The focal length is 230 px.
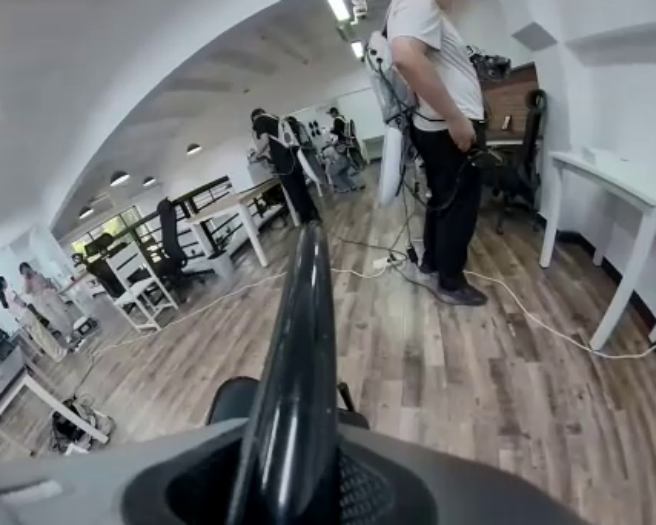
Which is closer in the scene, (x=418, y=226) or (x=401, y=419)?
(x=401, y=419)

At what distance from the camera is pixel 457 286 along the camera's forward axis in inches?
55.37

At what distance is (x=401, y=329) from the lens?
4.235 ft

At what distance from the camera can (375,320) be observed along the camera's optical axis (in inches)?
55.23

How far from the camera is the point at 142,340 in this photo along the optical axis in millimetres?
1829

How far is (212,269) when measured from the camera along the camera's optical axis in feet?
9.31

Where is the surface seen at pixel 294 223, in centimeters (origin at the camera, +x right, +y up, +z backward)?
(-51.4, 61.9, -360.2)

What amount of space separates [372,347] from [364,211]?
2.46 m

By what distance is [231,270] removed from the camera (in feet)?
8.70

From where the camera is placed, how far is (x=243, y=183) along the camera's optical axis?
2.62 m

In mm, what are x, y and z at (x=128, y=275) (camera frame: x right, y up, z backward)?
(-1854, -50, -1680)

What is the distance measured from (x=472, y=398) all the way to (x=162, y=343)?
235.9cm

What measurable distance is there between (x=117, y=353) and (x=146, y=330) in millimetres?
428

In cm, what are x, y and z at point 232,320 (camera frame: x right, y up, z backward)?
(-78.9, -46.9, -176.3)

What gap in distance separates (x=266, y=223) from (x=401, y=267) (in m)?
2.99

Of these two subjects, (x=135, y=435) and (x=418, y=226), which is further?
(x=418, y=226)

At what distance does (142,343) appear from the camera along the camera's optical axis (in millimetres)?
1784

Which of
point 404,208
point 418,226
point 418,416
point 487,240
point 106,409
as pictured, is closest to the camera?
point 418,416

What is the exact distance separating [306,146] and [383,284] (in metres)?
1.90

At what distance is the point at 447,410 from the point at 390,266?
1225mm

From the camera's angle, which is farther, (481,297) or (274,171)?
(274,171)

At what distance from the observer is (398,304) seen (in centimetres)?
148.2

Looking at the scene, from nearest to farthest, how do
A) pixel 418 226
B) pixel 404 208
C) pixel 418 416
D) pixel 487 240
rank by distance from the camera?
pixel 418 416
pixel 487 240
pixel 418 226
pixel 404 208
